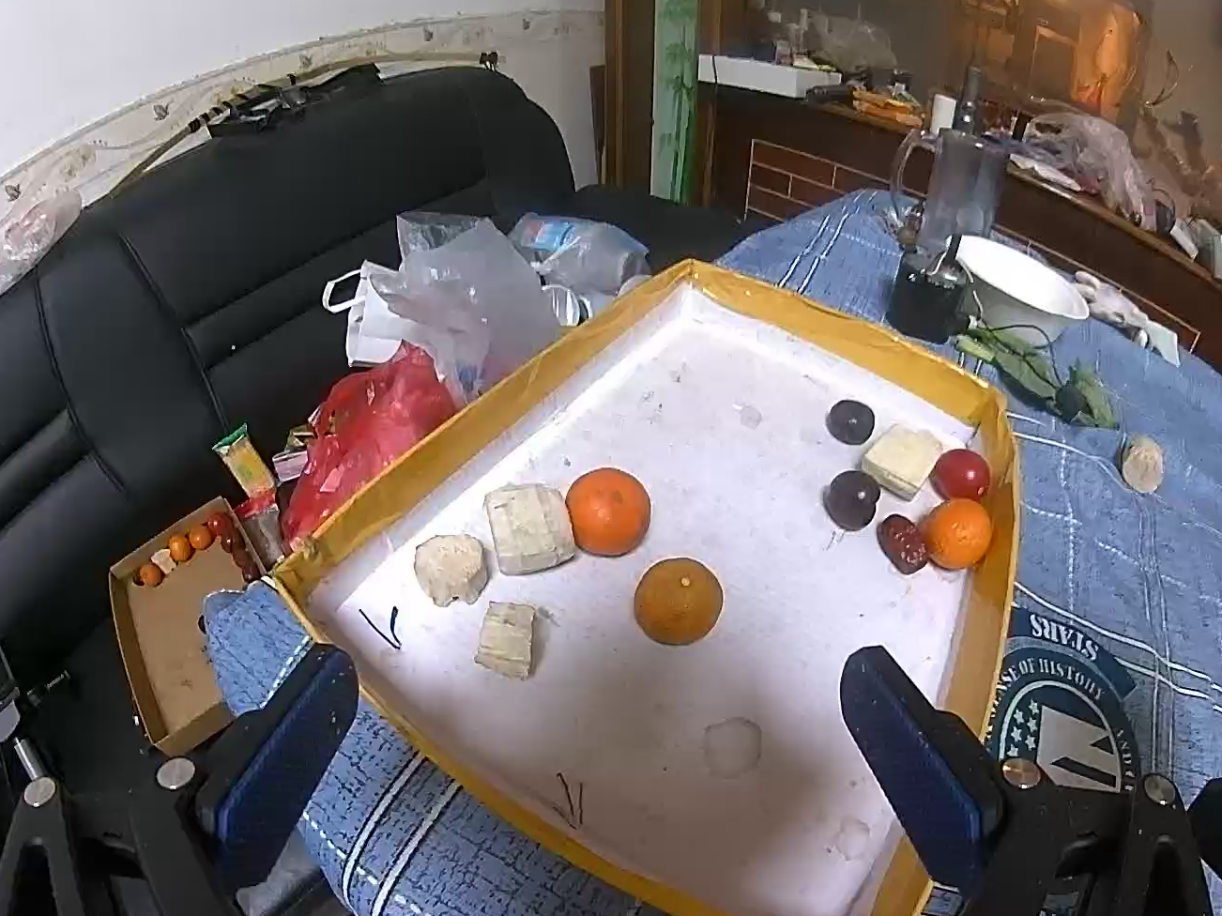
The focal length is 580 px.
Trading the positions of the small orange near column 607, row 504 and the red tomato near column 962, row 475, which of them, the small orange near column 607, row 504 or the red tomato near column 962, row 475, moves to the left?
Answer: The red tomato.
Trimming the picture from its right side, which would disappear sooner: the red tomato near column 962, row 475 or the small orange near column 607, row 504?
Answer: The red tomato.
